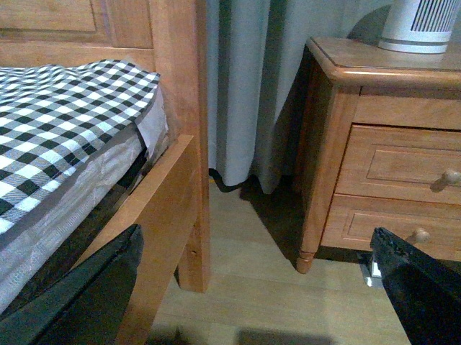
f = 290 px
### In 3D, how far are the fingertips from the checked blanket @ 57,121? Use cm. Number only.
21.5

